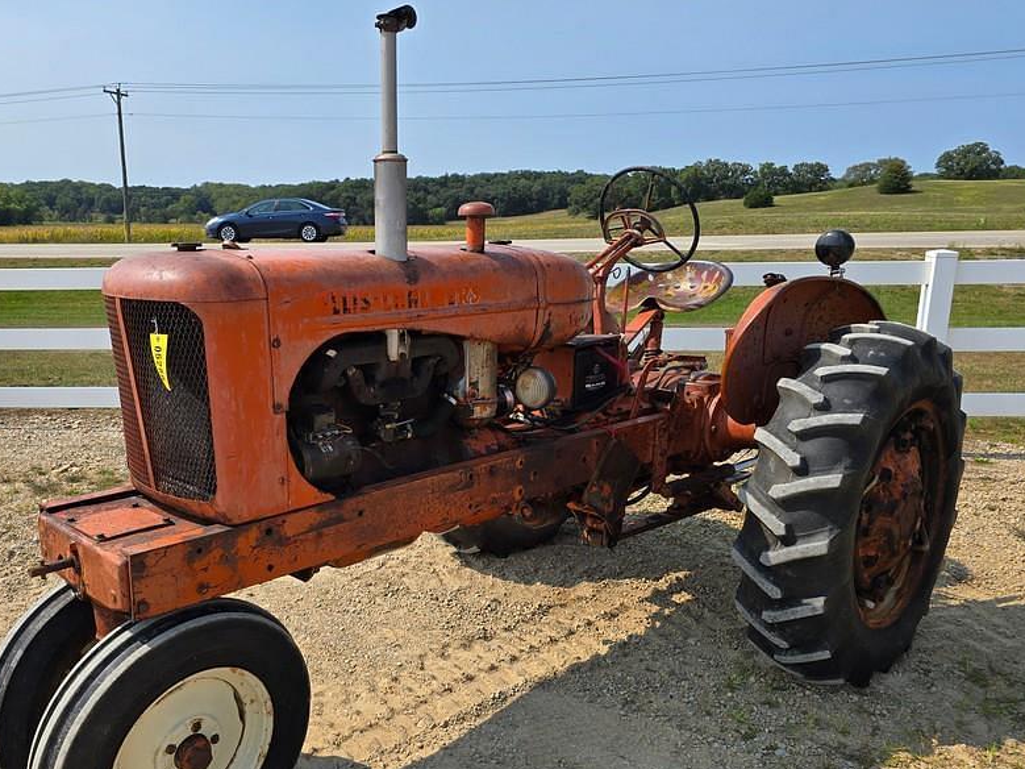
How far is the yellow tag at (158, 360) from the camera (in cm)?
277.1
